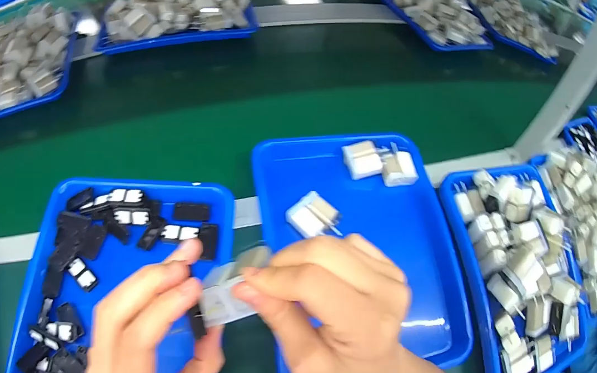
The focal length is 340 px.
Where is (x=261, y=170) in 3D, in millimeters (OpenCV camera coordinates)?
(-48, -20, 435)

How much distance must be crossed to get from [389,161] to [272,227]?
7.66 inches

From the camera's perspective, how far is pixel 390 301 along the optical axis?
14.2 cm

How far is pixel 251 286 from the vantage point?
0.161m

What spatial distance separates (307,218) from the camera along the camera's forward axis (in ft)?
1.363

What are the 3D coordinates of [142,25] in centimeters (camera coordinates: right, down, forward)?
(-26.5, -30.0, 52.3)

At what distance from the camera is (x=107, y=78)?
1.918 ft

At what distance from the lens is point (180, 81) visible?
0.645 metres

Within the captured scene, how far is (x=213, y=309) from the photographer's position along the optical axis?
0.187 metres

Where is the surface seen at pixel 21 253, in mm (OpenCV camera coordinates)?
(-364, 93, 340)

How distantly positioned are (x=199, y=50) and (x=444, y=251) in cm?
60.0

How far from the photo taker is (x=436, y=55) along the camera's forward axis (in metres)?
0.778

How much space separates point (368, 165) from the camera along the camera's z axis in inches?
18.29

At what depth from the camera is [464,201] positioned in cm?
44.9
